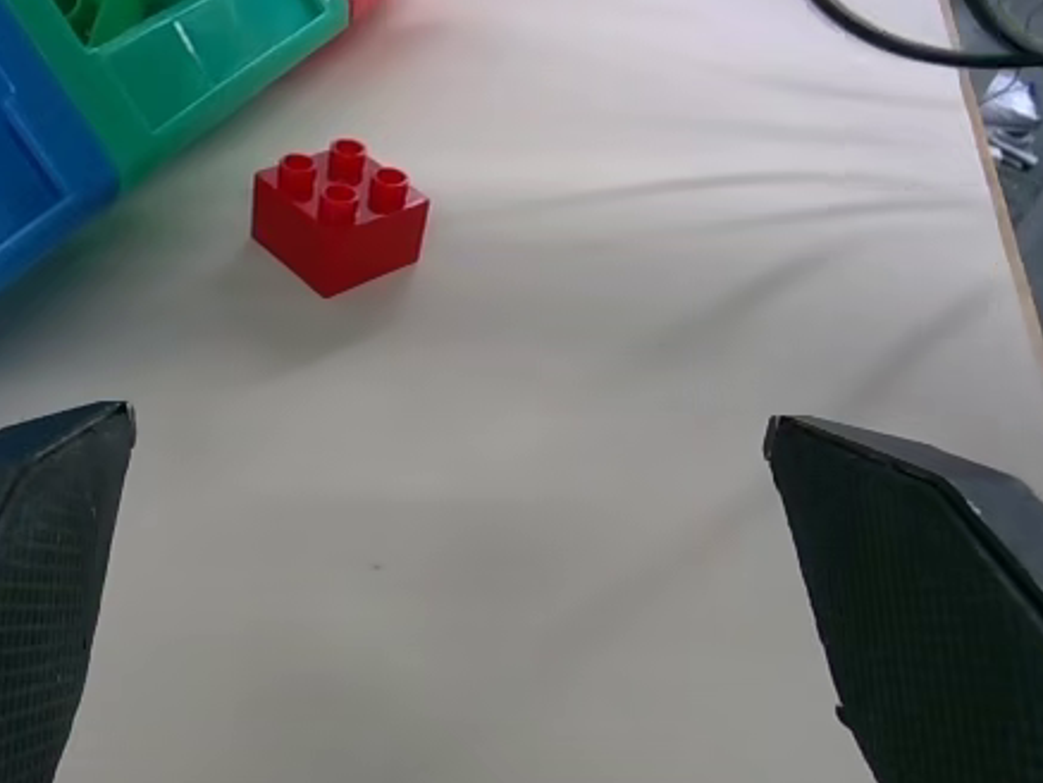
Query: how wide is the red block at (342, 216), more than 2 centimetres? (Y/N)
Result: Y
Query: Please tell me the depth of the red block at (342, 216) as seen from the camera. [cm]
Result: 21.2
